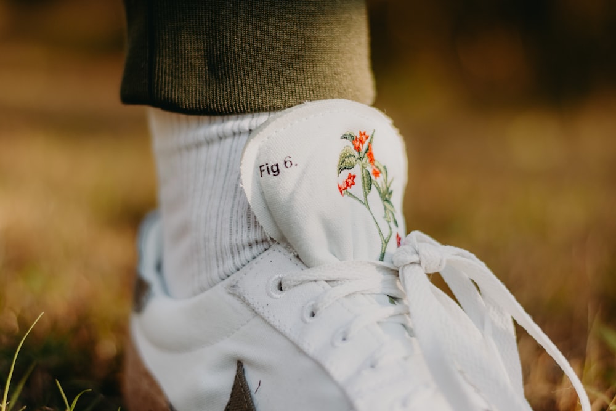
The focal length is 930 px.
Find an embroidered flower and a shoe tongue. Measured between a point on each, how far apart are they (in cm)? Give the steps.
Embroidered flower: at (368, 182), depth ≈ 47.2 cm
Shoe tongue: at (328, 181), depth ≈ 45.6 cm
Difference across the image ≈ 2.1 cm
Depth difference = 47.2 − 45.6 = 1.6 cm
Total distance = √(difference across the image² + depth difference²) = √(2.1² + 1.6²) = 2.6 cm
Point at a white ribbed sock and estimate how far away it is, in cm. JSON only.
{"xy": [204, 199], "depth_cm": 49.2}
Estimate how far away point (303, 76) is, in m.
0.487
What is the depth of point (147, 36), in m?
0.498
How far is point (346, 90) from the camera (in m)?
0.503
